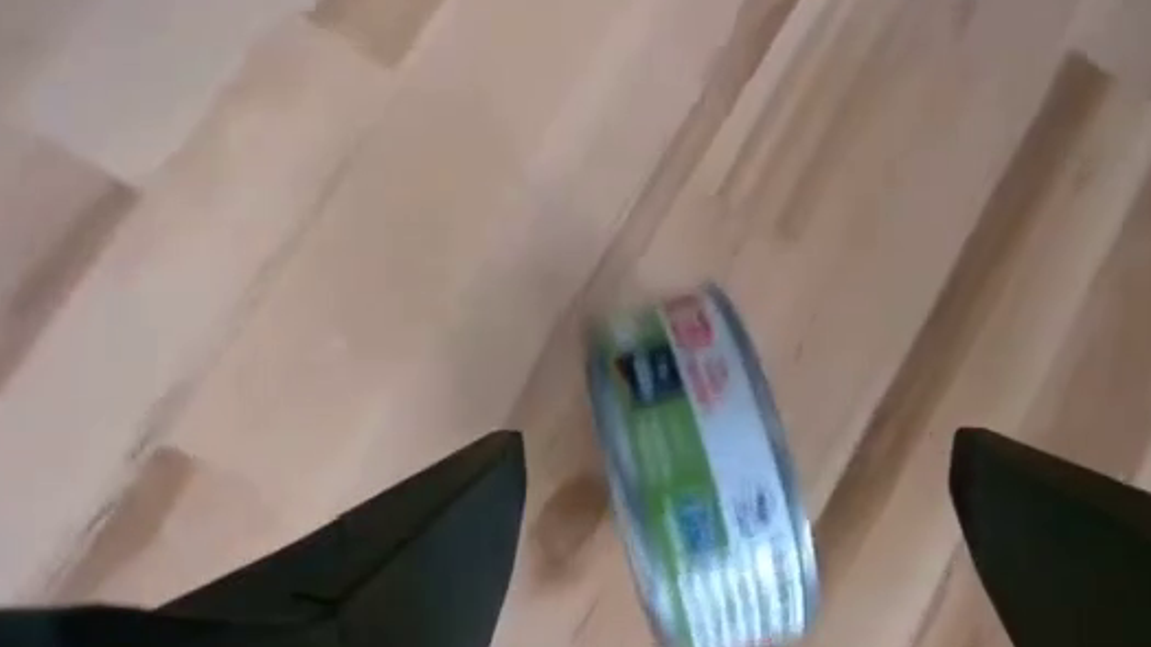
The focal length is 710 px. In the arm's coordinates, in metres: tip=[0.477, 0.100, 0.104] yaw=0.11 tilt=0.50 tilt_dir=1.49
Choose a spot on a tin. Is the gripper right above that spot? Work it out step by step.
Tin: at (700, 479)
Going straight down, the gripper lands at: (714, 450)
Gap right in the image ≈ -0.003 m
Gap up in the image ≈ -0.006 m
Image right, in the arm's axes = (cos(yaw), sin(yaw)) = (cos(0.11), sin(0.11)) = (0.994, 0.110)
Image up, in the arm's axes = (-sin(yaw), cos(yaw)) = (-0.110, 0.994)
Move = gap right · image right + gap up · image up = -0.003 · (0.994, 0.110) + (-0.006) · (-0.110, 0.994) = (-0.002, -0.006) m
Goal = tip + move = (0.477, 0.100) + (-0.002, -0.006) = (0.475, 0.094) m
Distance to move = √((-0.002)² + (-0.006)²) = 0.006 m
Lined up (within 0.02 m)? 0.006 < 0.02, so yes
